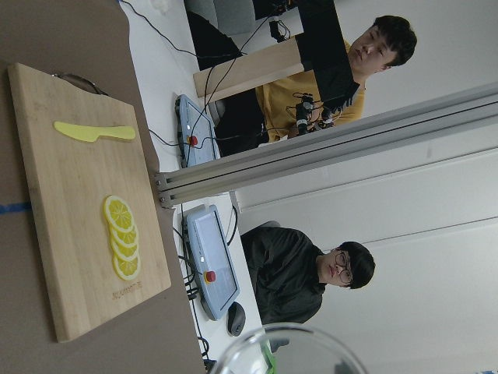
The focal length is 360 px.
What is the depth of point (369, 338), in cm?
249.7
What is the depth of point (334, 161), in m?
0.600
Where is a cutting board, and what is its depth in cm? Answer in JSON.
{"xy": [71, 174], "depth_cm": 46.7}
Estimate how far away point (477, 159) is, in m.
2.271
